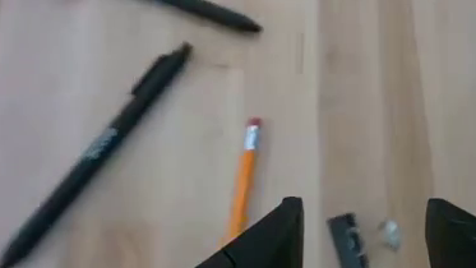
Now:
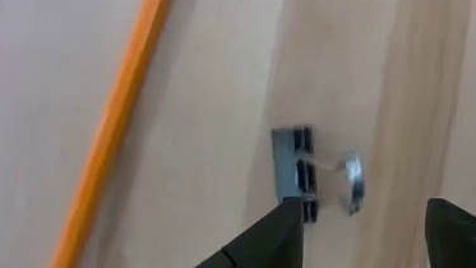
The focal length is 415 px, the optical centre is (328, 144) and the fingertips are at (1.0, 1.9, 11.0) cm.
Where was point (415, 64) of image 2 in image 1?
[403, 163]
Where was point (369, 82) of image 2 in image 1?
[379, 180]
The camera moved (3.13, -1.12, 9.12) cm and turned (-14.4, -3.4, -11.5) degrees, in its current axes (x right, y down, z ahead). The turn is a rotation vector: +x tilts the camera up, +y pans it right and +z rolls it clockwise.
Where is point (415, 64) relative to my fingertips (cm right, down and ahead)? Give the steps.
In image 1: (403, 163)
Lens distortion: small
With the camera's turn undone = (403, 163) rotated by (14.4, 3.4, 11.5) degrees = (435, 75)
Shift in x = 435 - 415 = 20 px
Pixels from centre = 435 - 328 = 107 px
Depth = (focal length * move right - pixels from centre * move ahead) / shift = (415 * 3.13 - 107 * 9.12) / 20 = (1298.95 - 975.84) / 20 = 323.11 / 20 = 16.2 cm
Right of the camera = (x - centre x) * depth / focal length = (415 - 328) * 16.2 / 415 = 3.4 cm
Down from the camera = (y - centre y) * depth / focal length = (64 - 144) * 16.2 / 415 = -3.1 cm
From the fingertips = (right, down, depth) - fingertips = (3.4, -3.1, 16.2) - (1.0, 1.9, 11.0) = (2.4, -5.0, 5.2) cm
Would closing now pinch that exact spot? no
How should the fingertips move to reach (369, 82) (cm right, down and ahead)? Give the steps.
In image 1: (379, 180)
Lens distortion: small
With the camera's turn undone = (379, 180) rotated by (14.4, 3.4, 11.5) degrees = (407, 88)
Shift in x = 407 - 369 = 38 px
Pixels from centre = 407 - 328 = 79 px
Depth = (focal length * move right - pixels from centre * move ahead) / shift = (415 * 3.13 - 79 * 9.12) / 38 = (1298.95 - 720.48) / 38 = 578.47 / 38 = 15.2 cm
Right of the camera = (x - centre x) * depth / focal length = (369 - 328) * 15.2 / 415 = 1.5 cm
Down from the camera = (y - centre y) * depth / focal length = (82 - 144) * 15.2 / 415 = -2.3 cm
From the fingertips = (right, down, depth) - fingertips = (1.5, -2.3, 15.2) - (1.0, 1.9, 11.0) = (0.5, -4.2, 4.2) cm
Would closing now pinch that exact spot? no
